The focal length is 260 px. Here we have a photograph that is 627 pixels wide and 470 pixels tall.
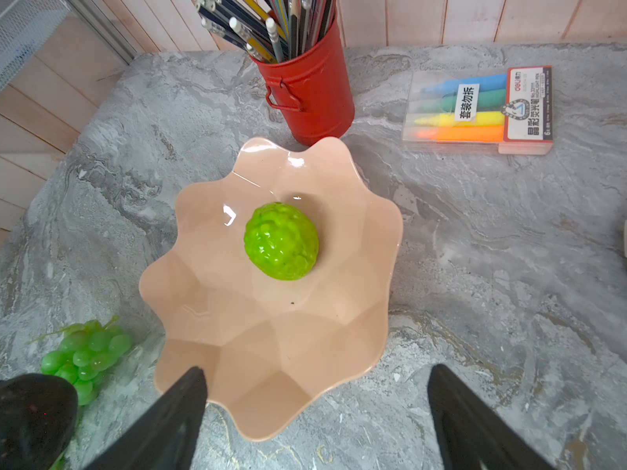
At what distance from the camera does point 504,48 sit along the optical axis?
12.18 inches

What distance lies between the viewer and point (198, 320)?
269 mm

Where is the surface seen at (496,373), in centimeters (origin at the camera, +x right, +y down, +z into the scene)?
(14.4, 10.2, 20.7)

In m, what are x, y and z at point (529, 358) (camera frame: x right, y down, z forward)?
(0.168, 0.090, 0.205)

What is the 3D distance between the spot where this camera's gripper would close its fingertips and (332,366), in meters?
0.117

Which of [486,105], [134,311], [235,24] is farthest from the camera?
[134,311]

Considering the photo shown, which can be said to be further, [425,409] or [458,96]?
[458,96]

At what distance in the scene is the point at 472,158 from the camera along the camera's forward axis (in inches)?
10.79

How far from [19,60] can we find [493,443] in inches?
28.45

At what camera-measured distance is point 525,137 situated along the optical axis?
24.7 centimetres

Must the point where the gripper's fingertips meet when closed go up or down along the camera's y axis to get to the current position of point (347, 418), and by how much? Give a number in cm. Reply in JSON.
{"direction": "down", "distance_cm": 9.9}

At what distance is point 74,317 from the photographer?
37.2 cm

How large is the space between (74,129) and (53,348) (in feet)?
1.610

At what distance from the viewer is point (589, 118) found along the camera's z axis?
252mm

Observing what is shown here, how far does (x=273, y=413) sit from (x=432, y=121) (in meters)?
0.301

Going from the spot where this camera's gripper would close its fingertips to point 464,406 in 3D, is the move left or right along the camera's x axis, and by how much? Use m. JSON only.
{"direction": "right", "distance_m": 0.045}

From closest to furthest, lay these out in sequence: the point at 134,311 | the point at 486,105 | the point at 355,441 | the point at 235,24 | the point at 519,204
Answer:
the point at 235,24 → the point at 355,441 → the point at 519,204 → the point at 486,105 → the point at 134,311

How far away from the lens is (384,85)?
34.6 centimetres

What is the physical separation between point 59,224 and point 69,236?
0.166 ft

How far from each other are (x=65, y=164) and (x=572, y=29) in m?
0.849

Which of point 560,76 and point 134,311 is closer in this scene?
point 560,76

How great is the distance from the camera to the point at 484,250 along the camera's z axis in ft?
0.789

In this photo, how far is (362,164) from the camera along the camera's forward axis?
0.313 meters

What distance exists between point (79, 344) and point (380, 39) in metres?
0.529

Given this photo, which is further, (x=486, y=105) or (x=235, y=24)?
(x=486, y=105)

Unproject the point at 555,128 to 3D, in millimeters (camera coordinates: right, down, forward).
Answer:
(241, -100, 259)

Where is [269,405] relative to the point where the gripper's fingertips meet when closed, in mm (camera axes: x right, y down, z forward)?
(-32, 71, 103)
